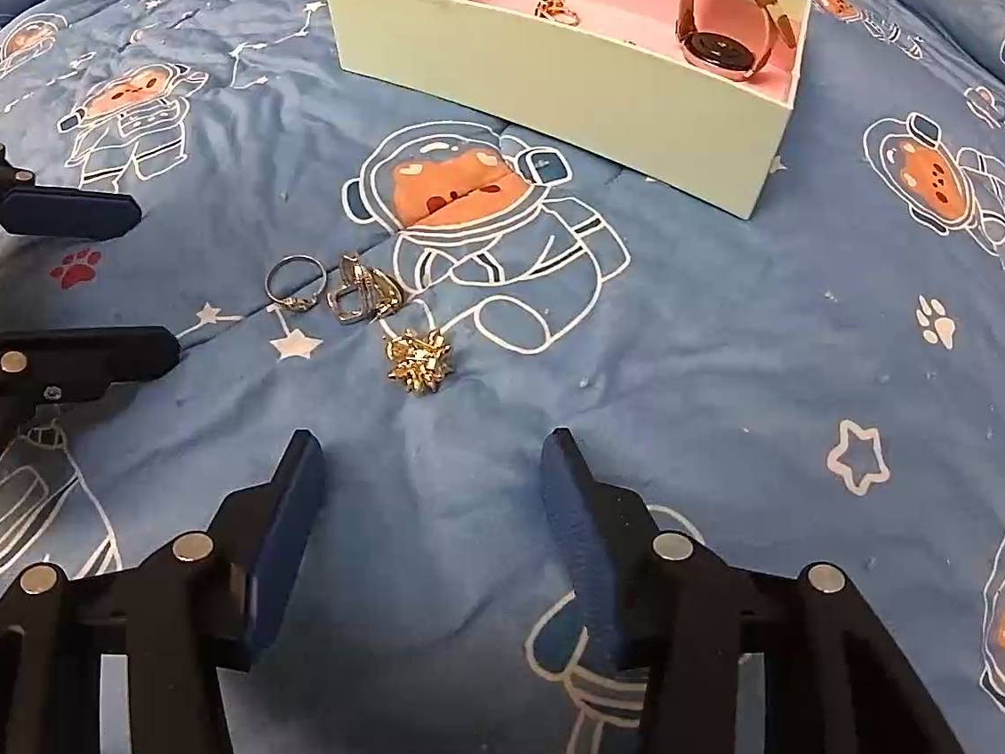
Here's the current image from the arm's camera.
Between the gold charm at column 418, row 356 and the rose-gold watch, the greater distance from the camera belongs to the rose-gold watch.
